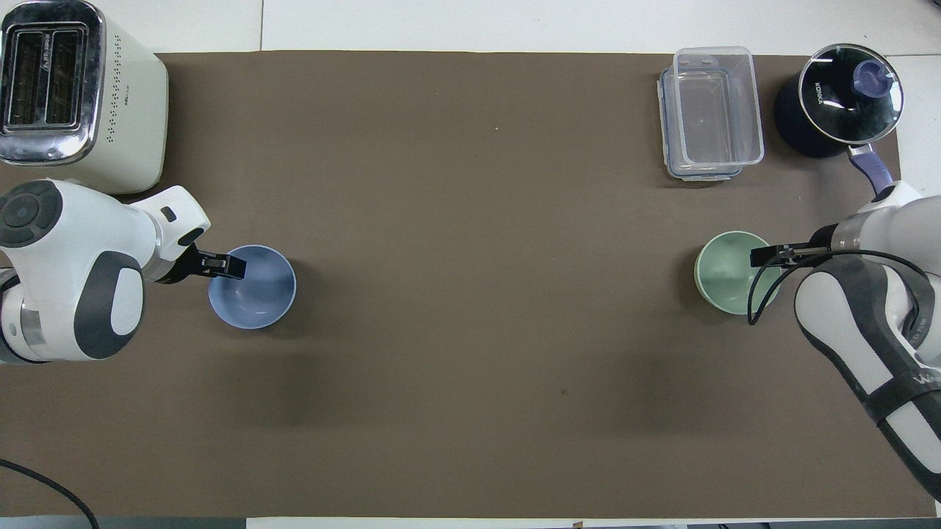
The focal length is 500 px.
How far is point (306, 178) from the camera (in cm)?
88.1
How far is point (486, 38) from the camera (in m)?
0.907
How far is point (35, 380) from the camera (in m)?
0.840
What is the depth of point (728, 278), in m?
0.849
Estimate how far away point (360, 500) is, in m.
0.814
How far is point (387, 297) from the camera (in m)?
0.851
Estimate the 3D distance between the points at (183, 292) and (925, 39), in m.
1.370
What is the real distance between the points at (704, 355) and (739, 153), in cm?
35.0
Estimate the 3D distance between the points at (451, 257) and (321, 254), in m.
0.223
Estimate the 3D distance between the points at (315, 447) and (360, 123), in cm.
55.5
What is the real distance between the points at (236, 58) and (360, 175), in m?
0.314
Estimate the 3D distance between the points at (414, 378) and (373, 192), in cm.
32.7
